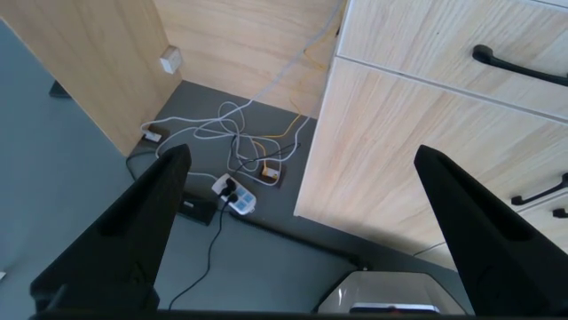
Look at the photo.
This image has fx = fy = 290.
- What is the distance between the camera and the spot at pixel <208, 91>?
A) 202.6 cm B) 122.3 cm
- B
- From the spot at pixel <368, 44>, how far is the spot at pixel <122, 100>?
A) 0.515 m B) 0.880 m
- B
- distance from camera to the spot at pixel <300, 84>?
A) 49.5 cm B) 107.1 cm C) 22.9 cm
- B
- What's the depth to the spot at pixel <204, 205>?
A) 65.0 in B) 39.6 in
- B
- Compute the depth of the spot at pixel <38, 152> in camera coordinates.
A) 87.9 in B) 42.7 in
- B
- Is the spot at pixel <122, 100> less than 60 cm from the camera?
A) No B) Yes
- A
